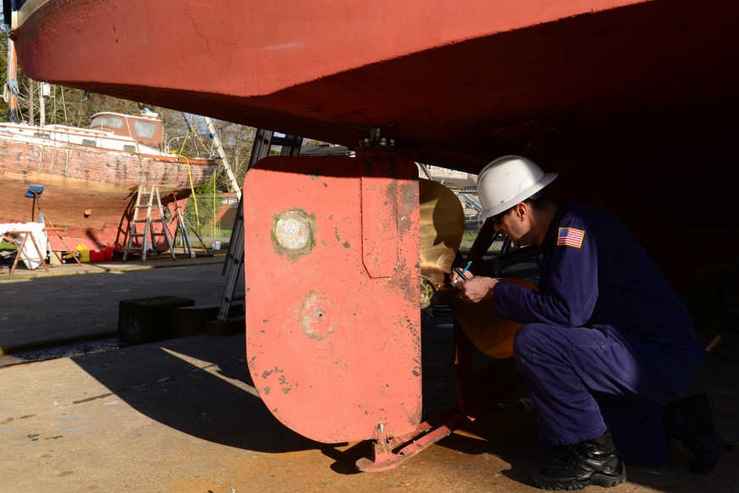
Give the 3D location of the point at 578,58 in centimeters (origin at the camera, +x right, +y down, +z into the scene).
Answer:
(62, -56, 195)

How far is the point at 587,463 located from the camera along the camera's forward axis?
2112 millimetres

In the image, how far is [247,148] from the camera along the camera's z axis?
33910mm

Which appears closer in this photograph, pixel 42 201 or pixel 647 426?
pixel 647 426

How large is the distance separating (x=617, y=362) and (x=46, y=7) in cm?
239

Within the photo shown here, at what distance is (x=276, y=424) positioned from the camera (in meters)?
2.89

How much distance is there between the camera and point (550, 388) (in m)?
2.13

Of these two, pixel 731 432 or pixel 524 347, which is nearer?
pixel 524 347

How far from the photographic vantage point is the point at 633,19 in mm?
1667

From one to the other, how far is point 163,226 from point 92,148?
263cm

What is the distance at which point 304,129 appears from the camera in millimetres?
2989

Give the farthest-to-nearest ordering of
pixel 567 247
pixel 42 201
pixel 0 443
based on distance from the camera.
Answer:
pixel 42 201 → pixel 0 443 → pixel 567 247

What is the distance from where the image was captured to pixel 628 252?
218 cm

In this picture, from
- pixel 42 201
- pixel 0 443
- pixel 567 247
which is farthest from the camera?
pixel 42 201

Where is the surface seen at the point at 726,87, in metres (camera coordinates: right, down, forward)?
(1.31, -0.58, 2.41)

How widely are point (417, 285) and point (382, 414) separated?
1.63ft

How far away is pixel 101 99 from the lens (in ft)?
106

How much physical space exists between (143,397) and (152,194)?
1289 centimetres

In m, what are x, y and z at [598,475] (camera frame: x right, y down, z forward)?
(0.74, 0.74, 2.12)

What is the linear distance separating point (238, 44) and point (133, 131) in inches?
720

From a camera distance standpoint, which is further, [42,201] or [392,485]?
[42,201]

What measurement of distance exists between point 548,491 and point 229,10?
181 cm

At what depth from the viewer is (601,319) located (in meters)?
2.23
